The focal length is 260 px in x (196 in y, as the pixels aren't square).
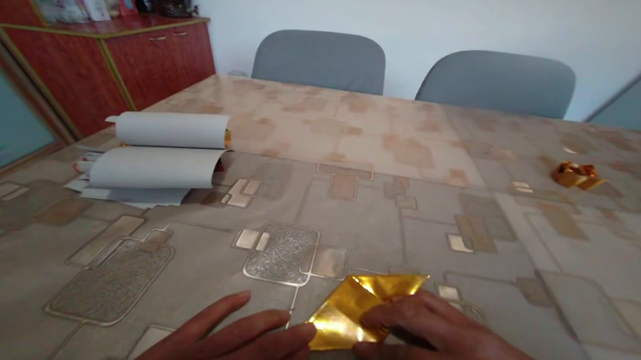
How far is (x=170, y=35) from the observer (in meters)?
1.12

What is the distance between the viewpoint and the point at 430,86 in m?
0.68

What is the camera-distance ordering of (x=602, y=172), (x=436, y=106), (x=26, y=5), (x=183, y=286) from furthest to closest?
(x=26, y=5) → (x=436, y=106) → (x=602, y=172) → (x=183, y=286)

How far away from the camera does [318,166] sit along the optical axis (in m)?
0.41

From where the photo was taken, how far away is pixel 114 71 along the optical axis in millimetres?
962

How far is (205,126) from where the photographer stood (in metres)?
0.30

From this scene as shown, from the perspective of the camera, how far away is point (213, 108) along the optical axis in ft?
1.69

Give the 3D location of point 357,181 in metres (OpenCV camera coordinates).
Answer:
(0.056, 0.000, 0.395)

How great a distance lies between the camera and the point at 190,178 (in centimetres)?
28.0

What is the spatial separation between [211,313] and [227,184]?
190 millimetres

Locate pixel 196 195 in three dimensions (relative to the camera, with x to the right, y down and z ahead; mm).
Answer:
(-161, 24, 345)

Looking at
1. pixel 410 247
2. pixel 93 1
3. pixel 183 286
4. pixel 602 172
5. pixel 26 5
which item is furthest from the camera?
pixel 93 1

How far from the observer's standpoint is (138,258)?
0.28 m

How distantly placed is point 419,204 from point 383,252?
111mm

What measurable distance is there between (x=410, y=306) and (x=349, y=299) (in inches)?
2.46

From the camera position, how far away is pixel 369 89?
74.1 cm

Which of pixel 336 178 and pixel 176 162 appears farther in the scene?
pixel 336 178

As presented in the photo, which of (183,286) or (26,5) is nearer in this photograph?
(183,286)

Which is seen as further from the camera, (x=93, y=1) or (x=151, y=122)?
(x=93, y=1)

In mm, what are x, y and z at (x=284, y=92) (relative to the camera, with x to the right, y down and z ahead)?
(-94, -303, 625)

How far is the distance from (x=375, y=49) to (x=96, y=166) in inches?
30.09

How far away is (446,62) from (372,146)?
18.14 inches

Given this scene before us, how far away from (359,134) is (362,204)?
0.700 ft
